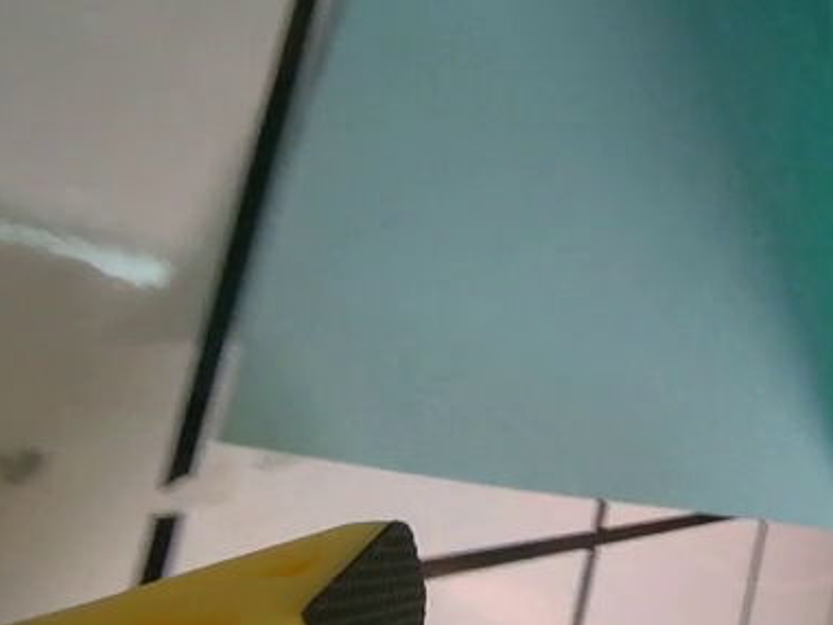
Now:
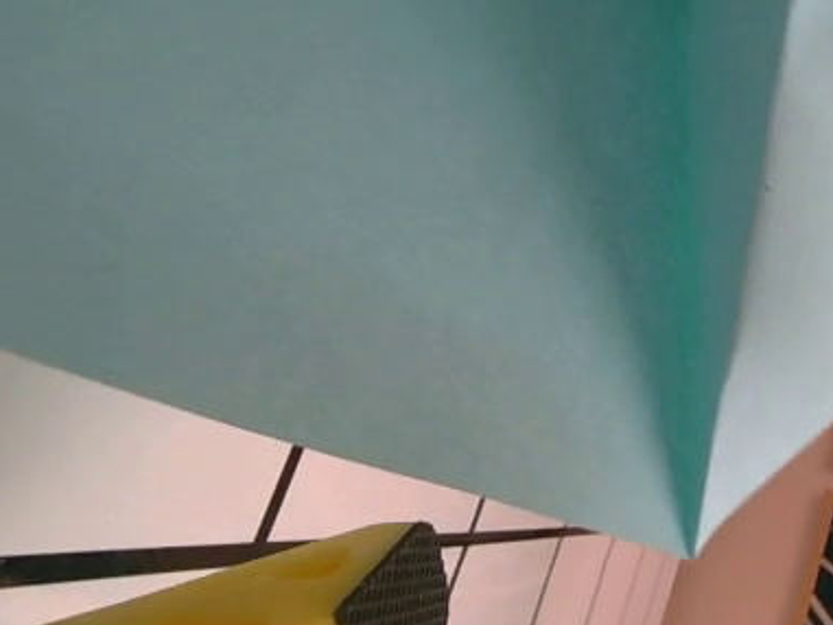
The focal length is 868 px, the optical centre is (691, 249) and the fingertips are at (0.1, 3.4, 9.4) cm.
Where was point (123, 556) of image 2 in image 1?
[500, 550]
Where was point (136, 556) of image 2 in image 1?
[510, 549]
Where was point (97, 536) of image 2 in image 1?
[482, 538]
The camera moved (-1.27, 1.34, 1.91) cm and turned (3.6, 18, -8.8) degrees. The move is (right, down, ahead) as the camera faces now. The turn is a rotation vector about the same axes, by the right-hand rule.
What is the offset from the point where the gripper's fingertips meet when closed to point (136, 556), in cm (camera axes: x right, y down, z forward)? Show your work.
Match in image 1: (510, 549)
Lens distortion: small
Without the rotation = (510, 549) rotated by (-3.6, -18, 8.8) degrees = (127, 599)
Shift in y = 599 − 556 = 43 px
Pixels from centre = 599 − 249 = 350 px
Depth = (focal length × move down − pixels from centre × move ahead) ÷ shift = (868 × 1.34 − 350 × 1.91) ÷ 43 = (1163.12 − 668.5) ÷ 43 = 494.62 ÷ 43 = 11.5 cm
Right of the camera = (x − centre x) × depth ÷ focal length = (136 − 691) × 11.5 ÷ 868 = -7.4 cm
Down from the camera = (y − centre y) × depth ÷ focal length = (556 − 249) × 11.5 ÷ 868 = 4.1 cm
Offset = (right, down, depth) − fingertips = (-7.4, 4.1, 11.5) − (0.1, 3.4, 9.4) = (-7.5, 0.7, 2.1) cm
Between the fingers? no
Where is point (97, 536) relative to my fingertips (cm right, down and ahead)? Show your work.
Match in image 1: (482, 538)
Lens distortion: small
Without the rotation = (482, 538) rotated by (-3.6, -18, 8.8) degrees = (92, 584)
Shift in y = 584 − 536 = 48 px
Pixels from centre = 584 − 249 = 335 px
Depth = (focal length × move down − pixels from centre × move ahead) ÷ shift = (868 × 1.34 − 335 × 1.91) ÷ 48 = (1163.12 − 639.85) ÷ 48 = 523.27 ÷ 48 = 10.9 cm
Right of the camera = (x − centre x) × depth ÷ focal length = (97 − 691) × 10.9 ÷ 868 = -7.5 cm
Down from the camera = (y − centre y) × depth ÷ focal length = (536 − 249) × 10.9 ÷ 868 = 3.6 cm
Offset = (right, down, depth) − fingertips = (-7.5, 3.6, 10.9) − (0.1, 3.4, 9.4) = (-7.6, 0.2, 1.5) cm
Between the fingers? no
